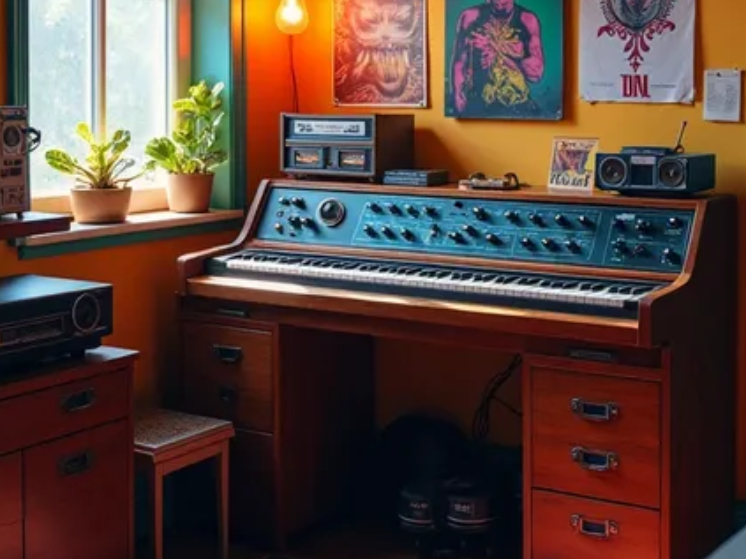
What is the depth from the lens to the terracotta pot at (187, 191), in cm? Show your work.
Edge pixels: (166, 191), (212, 191)
True size parallel to the image plane ~ 14.8 cm
Size in the image = 212 - 166 = 46 px
Focal length ~ 1350 px
Distance from the camera = focal length * true size / size in the image = 1350 * 14.8 / 46 = 434.3 cm
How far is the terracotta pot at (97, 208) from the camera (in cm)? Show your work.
Edge pixels: (71, 206), (130, 205)
True size parallel to the image plane ~ 17.2 cm
Size in the image = sqrt((130 - 71)**2 + (206 - 205)**2) = 59 px
Distance from the camera = focal length * true size / size in the image = 1350 * 17.2 / 59 = 393.6 cm
